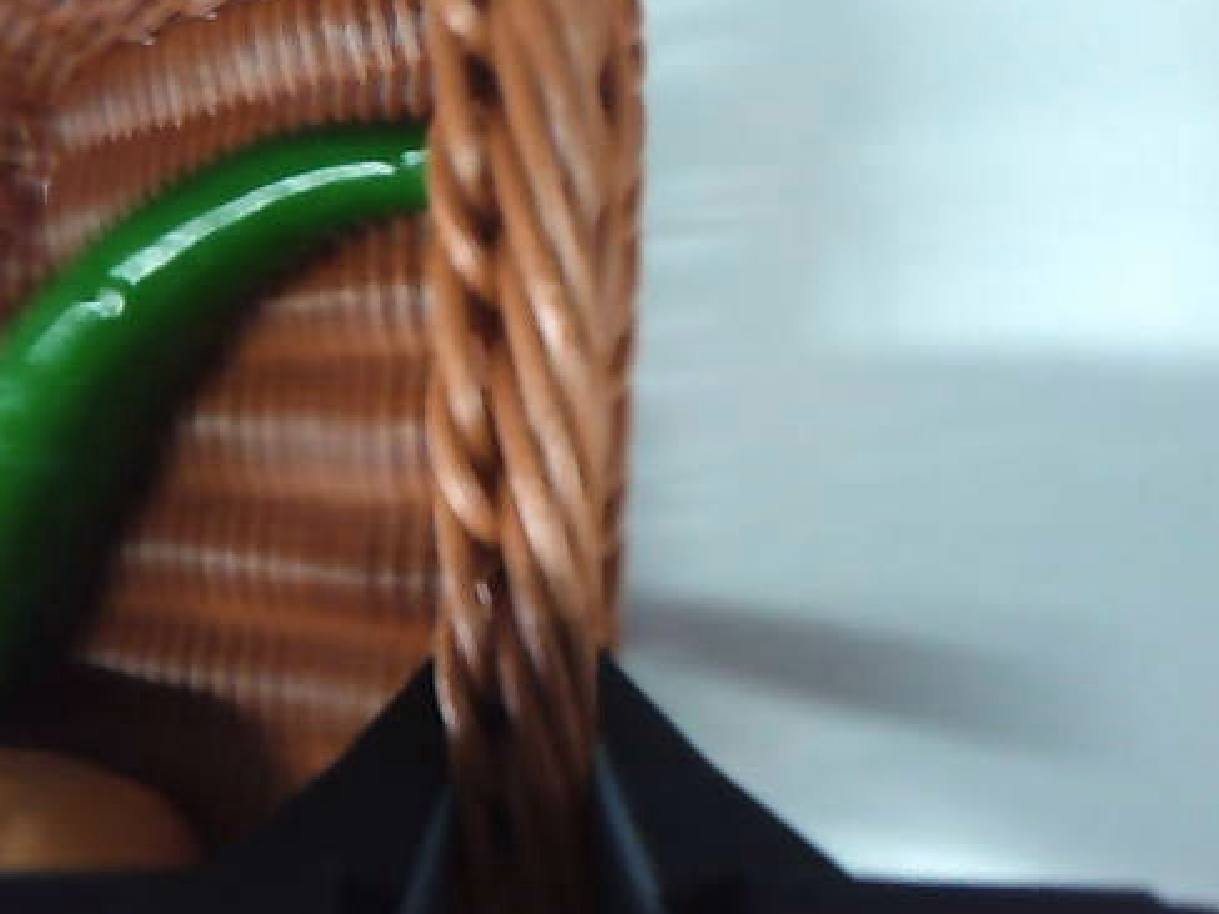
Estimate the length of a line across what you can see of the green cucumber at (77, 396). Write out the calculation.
True size: about 3.8 cm
Edge pixels: (0, 333), (159, 463)
Size in the image = sqrt((159 - 0)^2 + (463 - 333)^2) = 205 px
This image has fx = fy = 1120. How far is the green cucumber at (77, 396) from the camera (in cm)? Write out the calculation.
Depth = focal length * true size / size in the image = 1120 * 3.8 / 205 = 20.8 cm
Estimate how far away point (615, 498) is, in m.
0.125
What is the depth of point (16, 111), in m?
0.238
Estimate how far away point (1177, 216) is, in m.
0.157
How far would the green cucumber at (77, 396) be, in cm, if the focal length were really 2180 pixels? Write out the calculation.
Depth = focal length * true size / size in the image = 2180 * 3.8 / 205 = 40.4 cm
